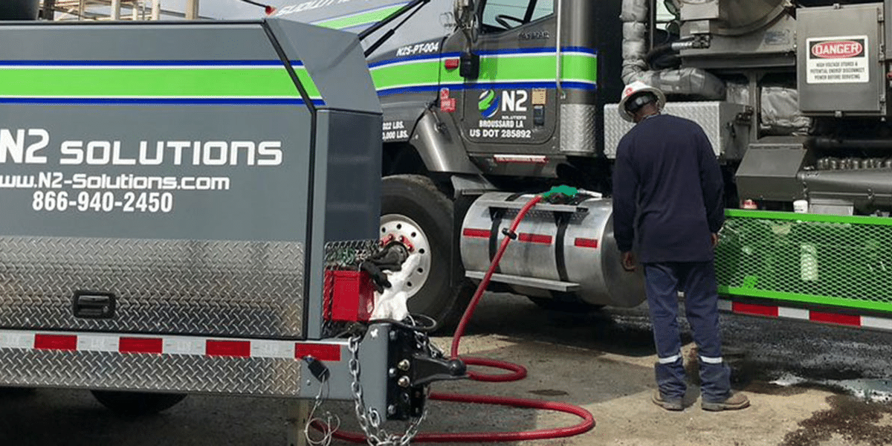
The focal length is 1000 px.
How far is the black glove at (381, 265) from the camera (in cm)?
394.0
